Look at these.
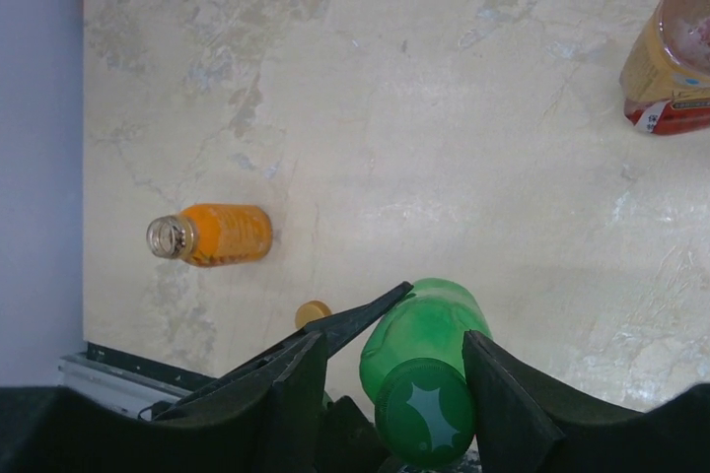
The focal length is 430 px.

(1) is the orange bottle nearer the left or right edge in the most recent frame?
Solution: left
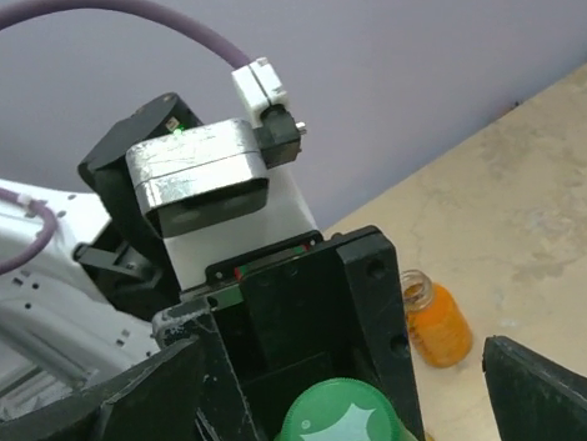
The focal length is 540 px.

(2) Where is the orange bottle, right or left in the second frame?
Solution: right
